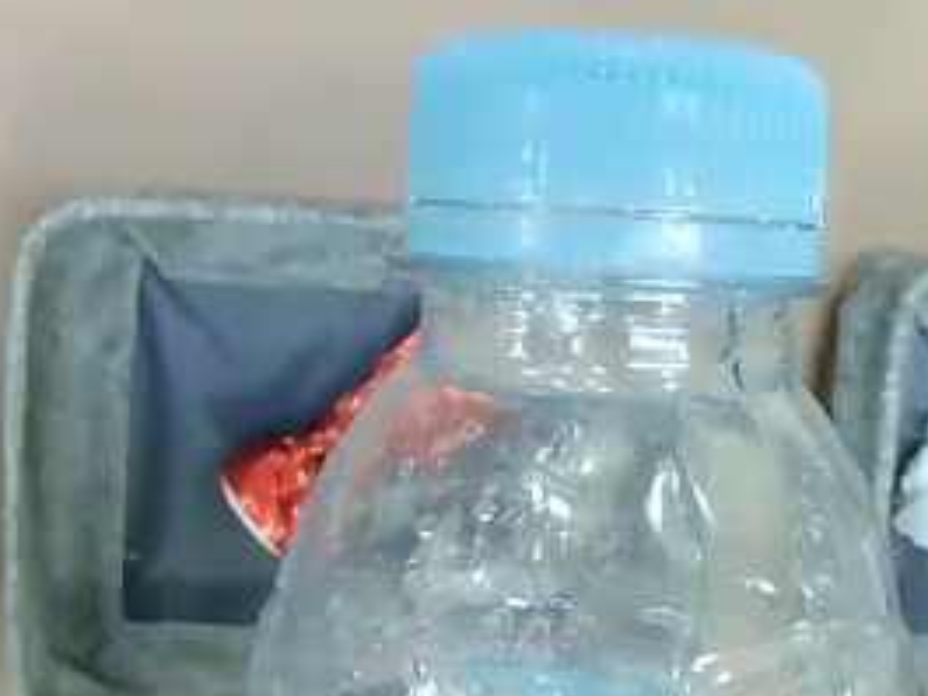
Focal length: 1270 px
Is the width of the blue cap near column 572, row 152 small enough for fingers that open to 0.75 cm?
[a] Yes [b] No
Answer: b
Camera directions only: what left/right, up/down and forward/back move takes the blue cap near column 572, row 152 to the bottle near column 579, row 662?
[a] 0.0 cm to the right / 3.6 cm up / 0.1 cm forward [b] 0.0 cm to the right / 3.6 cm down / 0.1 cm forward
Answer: b
